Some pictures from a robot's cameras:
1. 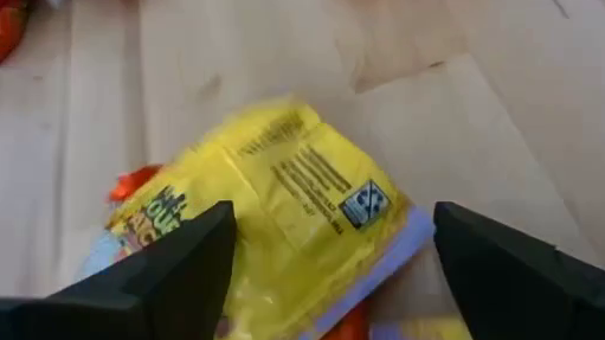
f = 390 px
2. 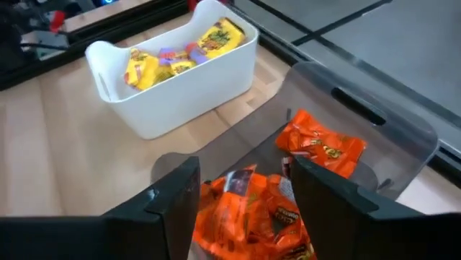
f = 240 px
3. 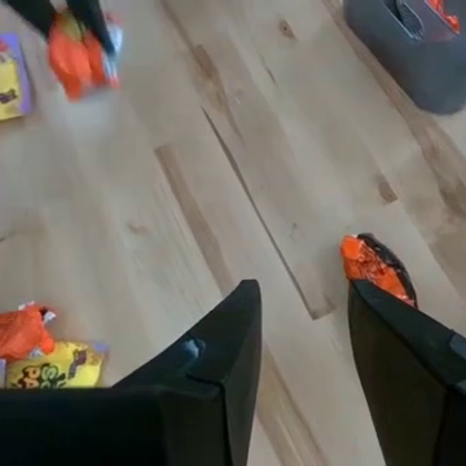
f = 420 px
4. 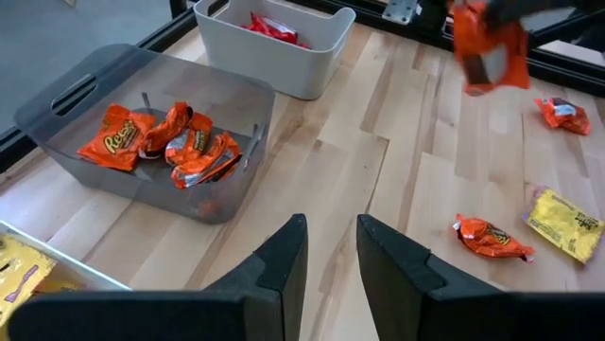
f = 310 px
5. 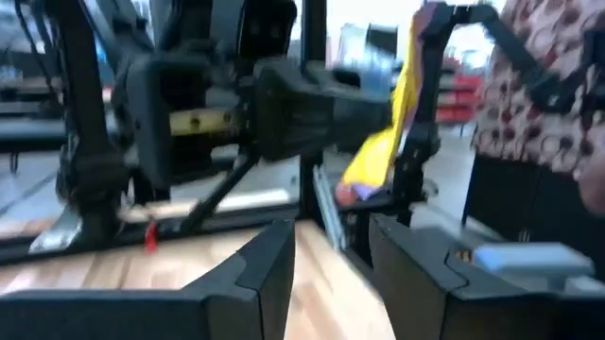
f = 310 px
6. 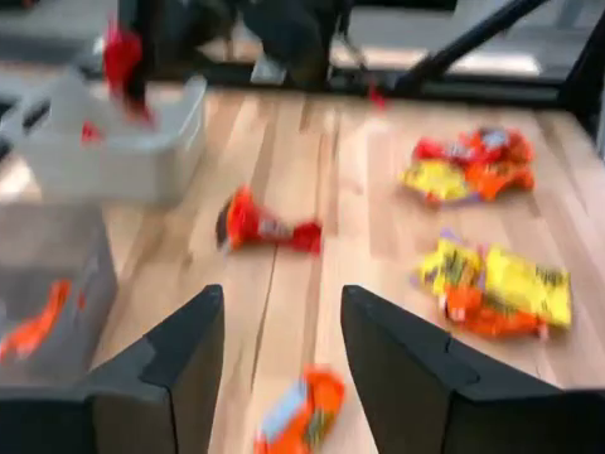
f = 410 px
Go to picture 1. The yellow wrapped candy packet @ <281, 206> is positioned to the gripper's left.
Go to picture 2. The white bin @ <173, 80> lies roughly 17 centimeters from the fingertips.
